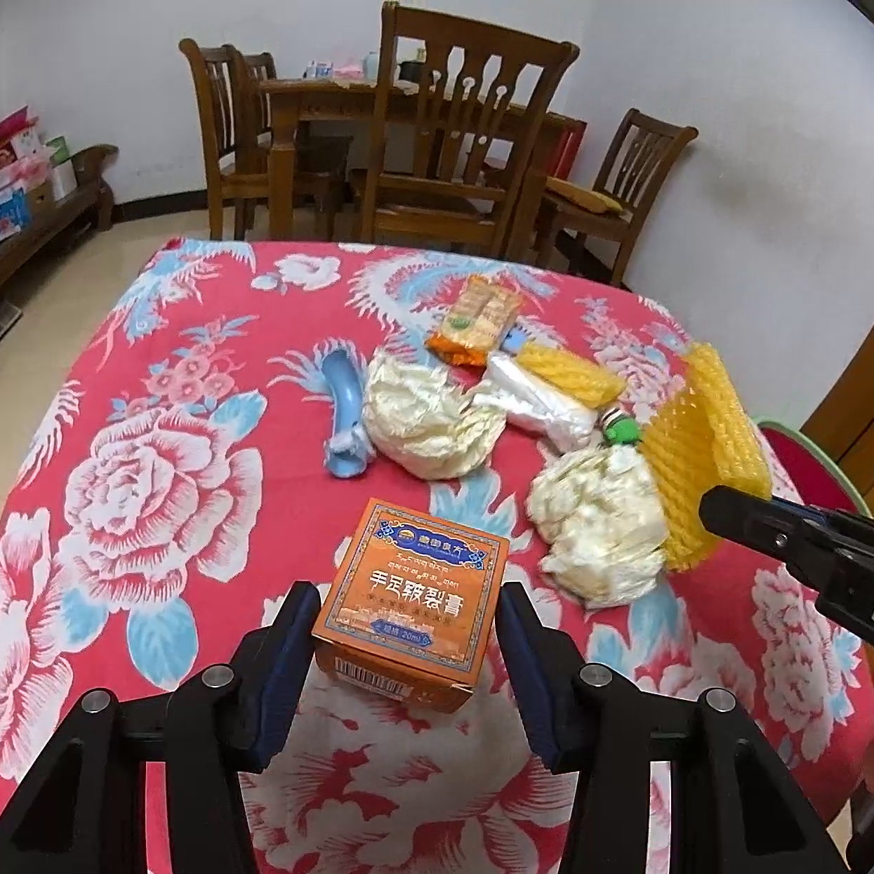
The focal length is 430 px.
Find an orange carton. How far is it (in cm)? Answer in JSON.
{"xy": [413, 597], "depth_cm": 11.3}
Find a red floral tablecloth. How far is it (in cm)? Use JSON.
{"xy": [154, 491], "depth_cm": 18.4}
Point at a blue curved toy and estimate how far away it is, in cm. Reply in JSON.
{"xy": [345, 414], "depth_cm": 22.2}
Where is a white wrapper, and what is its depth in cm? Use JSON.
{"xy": [534, 404], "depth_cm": 22.9}
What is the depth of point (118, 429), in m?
0.204
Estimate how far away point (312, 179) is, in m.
1.064
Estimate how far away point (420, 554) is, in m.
0.123
